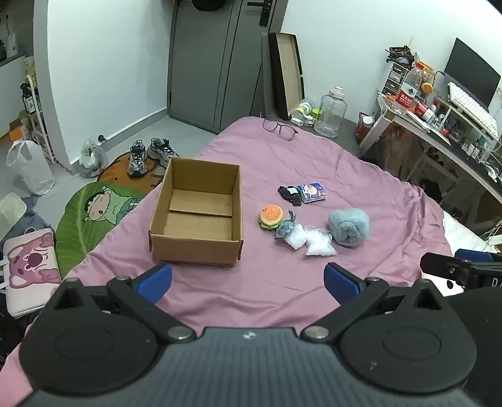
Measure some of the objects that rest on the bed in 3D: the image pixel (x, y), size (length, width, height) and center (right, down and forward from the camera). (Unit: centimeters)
1. blue fluffy towel: [350, 228]; [9.4, 5.3, 8.3]; [21.6, 6.0, 49.8] cm
2. white plastic packet: [296, 238]; [4.0, 3.7, 3.6]; [9.6, 7.6, 48.9] cm
3. white plastic packet: [318, 240]; [8.2, 6.7, 2.6]; [14.8, 8.4, 50.1] cm
4. brown cardboard box: [197, 218]; [21.2, 16.6, 9.3]; [-10.4, 1.6, 46.4] cm
5. hamburger toy: [271, 215]; [5.2, 4.8, 2.7]; [4.2, 3.3, 52.5] cm

